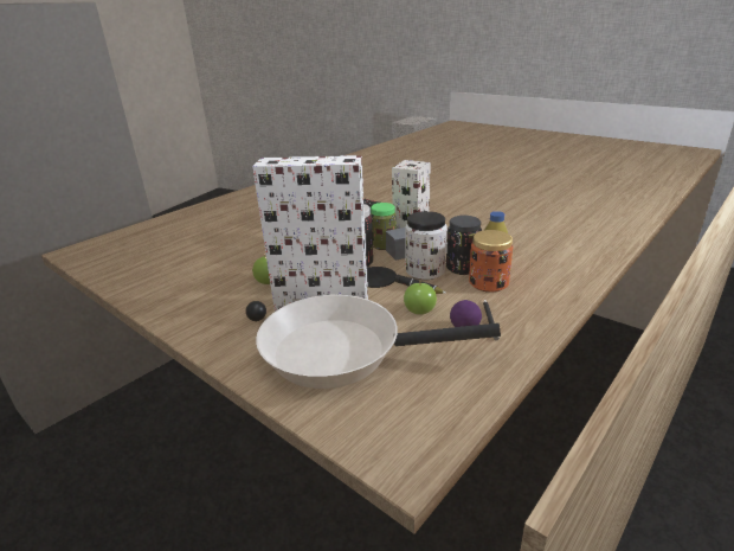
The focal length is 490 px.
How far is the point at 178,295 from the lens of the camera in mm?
1056

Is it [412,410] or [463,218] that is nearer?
[412,410]

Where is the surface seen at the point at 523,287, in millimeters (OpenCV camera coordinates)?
(327, 25, 1029)

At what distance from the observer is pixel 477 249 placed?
988 mm

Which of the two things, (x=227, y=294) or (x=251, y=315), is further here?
(x=227, y=294)

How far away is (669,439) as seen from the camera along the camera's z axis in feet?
5.754

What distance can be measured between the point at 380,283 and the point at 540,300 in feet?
1.073

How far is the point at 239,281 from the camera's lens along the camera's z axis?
1.102 meters

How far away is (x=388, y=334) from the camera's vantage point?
0.853m

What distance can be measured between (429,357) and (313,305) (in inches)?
9.68

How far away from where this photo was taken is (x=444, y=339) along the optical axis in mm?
799

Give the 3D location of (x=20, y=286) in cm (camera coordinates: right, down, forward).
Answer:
(-120.8, 3.7, 170.5)

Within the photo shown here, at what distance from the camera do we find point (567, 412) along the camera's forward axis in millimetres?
1883

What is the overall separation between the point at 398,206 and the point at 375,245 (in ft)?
0.366

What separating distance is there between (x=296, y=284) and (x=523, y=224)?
689 mm

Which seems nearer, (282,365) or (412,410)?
(412,410)

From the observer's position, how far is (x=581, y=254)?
1.153 meters
